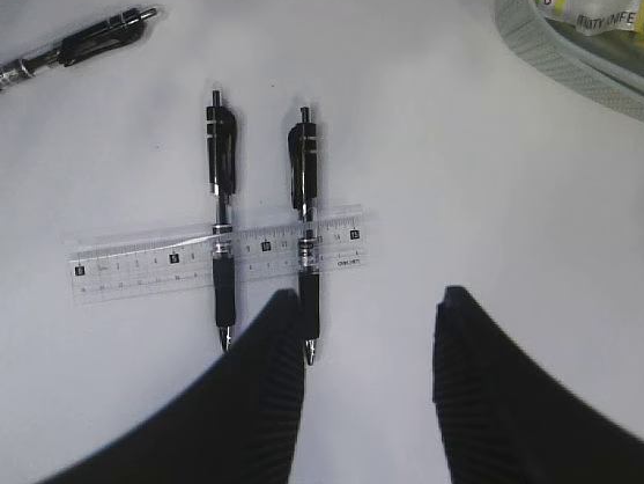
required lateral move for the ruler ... Left.
